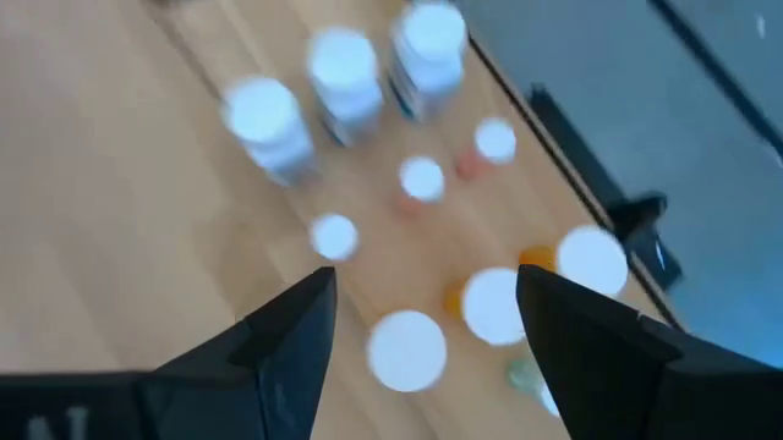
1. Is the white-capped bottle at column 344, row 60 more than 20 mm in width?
Yes.
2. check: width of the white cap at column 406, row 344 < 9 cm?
Yes.
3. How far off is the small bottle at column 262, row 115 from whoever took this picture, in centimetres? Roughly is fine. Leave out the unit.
22
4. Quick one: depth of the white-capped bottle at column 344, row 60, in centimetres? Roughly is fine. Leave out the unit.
23
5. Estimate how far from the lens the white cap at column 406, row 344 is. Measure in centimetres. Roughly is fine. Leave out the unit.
22
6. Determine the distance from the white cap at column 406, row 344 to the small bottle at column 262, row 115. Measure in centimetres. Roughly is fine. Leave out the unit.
15
